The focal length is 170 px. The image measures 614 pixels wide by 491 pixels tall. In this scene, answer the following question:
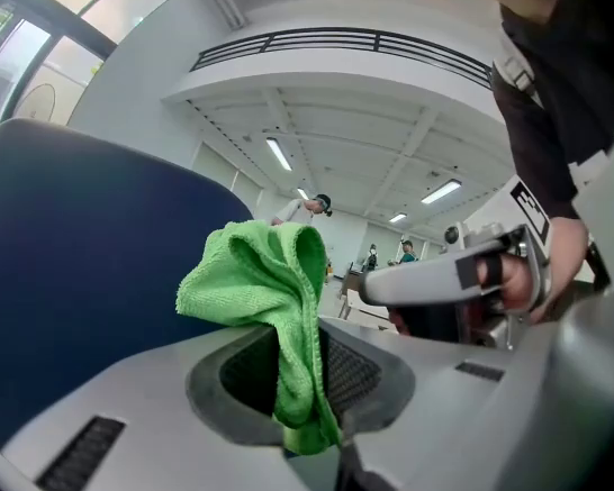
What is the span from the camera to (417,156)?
2.343m

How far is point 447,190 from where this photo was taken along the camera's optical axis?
2421 mm

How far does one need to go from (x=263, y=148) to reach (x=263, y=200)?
1656 mm

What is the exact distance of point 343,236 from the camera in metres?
4.954

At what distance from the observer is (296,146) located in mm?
3185

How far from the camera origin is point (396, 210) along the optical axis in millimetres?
4665

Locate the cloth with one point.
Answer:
[260,276]

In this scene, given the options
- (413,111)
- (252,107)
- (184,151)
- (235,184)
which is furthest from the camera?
(235,184)

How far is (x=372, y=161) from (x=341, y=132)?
94.7 centimetres

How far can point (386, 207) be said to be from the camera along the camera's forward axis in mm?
4767

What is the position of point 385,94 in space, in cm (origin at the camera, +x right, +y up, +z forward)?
(81.6, 148.2, 127.9)

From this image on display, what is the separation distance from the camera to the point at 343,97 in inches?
66.73

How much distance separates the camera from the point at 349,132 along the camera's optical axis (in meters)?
2.378

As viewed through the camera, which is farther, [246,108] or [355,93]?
[246,108]

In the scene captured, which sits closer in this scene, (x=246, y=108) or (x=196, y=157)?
(x=246, y=108)

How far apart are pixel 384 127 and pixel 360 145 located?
575 millimetres

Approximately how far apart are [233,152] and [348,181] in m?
3.203

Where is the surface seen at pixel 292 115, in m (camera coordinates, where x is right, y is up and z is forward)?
(-0.187, 2.059, 2.260)
